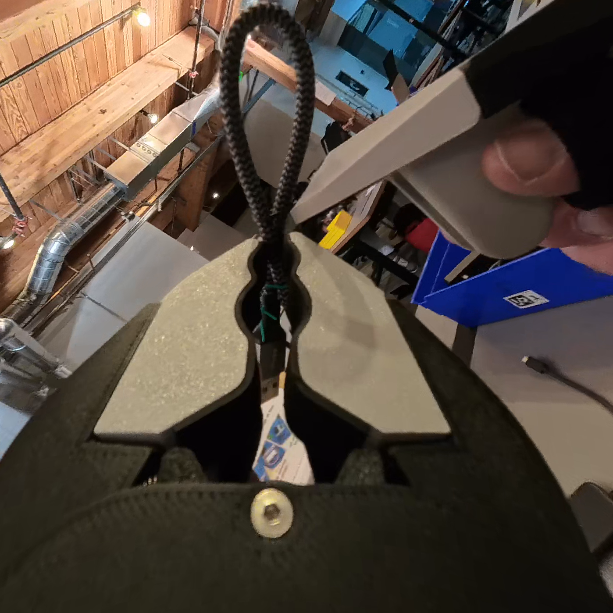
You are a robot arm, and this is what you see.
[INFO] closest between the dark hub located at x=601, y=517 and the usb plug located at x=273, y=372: the usb plug
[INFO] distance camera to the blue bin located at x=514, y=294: 0.484 m
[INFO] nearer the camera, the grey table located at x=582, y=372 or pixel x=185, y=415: pixel x=185, y=415
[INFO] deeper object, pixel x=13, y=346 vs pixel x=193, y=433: pixel x=13, y=346
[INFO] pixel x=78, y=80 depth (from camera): 2.857 m
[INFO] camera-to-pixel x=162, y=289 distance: 4.690 m
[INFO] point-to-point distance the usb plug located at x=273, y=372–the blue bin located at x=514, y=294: 0.440 m
